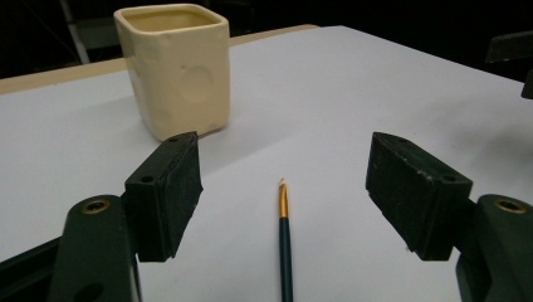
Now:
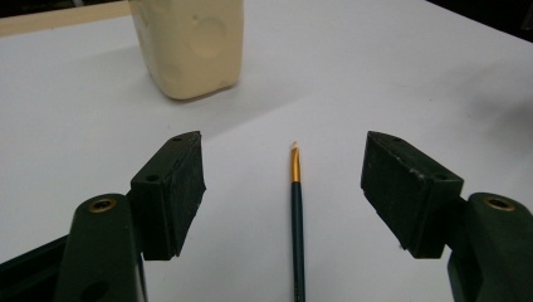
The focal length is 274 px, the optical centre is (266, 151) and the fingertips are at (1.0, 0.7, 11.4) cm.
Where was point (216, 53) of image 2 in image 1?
[205, 98]
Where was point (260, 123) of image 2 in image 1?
[249, 162]
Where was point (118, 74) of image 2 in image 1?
[113, 122]
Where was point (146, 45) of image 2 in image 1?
[139, 95]
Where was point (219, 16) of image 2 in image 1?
[206, 66]
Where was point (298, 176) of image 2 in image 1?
[285, 212]
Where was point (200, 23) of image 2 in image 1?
[188, 71]
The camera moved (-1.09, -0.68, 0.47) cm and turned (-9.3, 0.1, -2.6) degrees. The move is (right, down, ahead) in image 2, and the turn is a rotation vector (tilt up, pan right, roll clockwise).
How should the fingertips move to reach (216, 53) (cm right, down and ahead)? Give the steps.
Match in image 1: (205, 98)
Lens distortion: small
Without the rotation = (205, 98) rotated by (9.3, -0.1, 2.6) degrees = (205, 47)
Disparity in x = 205 - 216 = -11 px
Pixels from centre = 205 - 266 = -61 px
Depth = (focal length * move right - pixels from centre * move ahead) / disparity = (274 * (-1.09) - (-61) * 0.47) / (-11) = (-298.66 - (-28.67)) / (-11) = -269.99 / (-11) = 24.5 cm
Right of the camera = (x - centre x) * depth / focal length = (216 - 266) * 24.5 / 274 = -4.5 cm
Down from the camera = (y - centre y) * depth / focal length = (53 - 151) * 24.5 / 274 = -8.8 cm
From the fingertips = (right, down, depth) - fingertips = (-4.5, -8.8, 24.5) - (1.0, 0.7, 11.4) = (-5.5, -9.5, 13.1) cm
Is that point where the fingertips would close? no
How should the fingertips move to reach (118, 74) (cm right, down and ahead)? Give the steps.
Match in image 1: (113, 122)
Lens distortion: small
Without the rotation = (113, 122) rotated by (9.3, -0.1, 2.6) degrees = (110, 69)
Disparity in x = 110 - 118 = -8 px, too small to triangulate
Depth by eye: about 28.1 cm
Right of the camera = (x - centre x) * depth / focal length = (118 - 266) * 28.1 / 274 = -15.2 cm
Down from the camera = (y - centre y) * depth / focal length = (74 - 151) * 28.1 / 274 = -7.9 cm
From the fingertips = (right, down, depth) - fingertips = (-15.2, -7.9, 28.1) - (1.0, 0.7, 11.4) = (-16.2, -8.6, 16.7) cm
Is that point where the fingertips would close? no
